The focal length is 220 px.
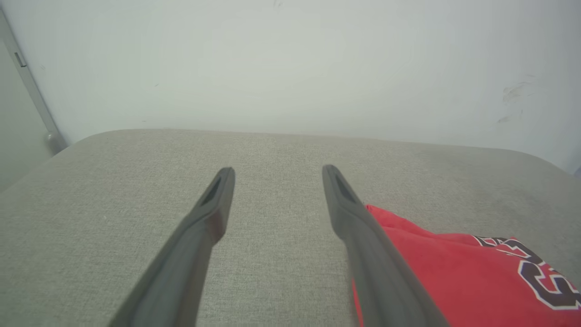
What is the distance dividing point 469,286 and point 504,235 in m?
0.148

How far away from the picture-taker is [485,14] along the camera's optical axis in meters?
0.545

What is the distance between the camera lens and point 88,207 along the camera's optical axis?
27.8cm

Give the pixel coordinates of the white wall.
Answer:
[291, 63]

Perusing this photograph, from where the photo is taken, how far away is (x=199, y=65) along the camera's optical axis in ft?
1.950

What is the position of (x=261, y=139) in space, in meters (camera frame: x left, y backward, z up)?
(0.059, -0.481, 0.036)

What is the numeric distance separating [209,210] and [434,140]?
0.838 metres

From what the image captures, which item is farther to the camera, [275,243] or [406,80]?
[406,80]

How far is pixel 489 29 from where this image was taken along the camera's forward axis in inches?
22.19

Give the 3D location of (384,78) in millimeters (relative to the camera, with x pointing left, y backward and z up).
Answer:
(-267, -623, 218)

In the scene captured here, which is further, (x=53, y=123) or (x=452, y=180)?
(x=53, y=123)

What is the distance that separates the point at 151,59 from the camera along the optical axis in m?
0.583

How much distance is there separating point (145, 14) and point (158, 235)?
1.821ft

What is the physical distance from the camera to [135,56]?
1.894ft

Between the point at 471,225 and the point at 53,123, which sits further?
the point at 53,123

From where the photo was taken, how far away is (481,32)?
566 mm

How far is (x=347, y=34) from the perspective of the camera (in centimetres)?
56.2

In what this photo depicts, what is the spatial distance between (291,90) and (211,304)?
0.546 m
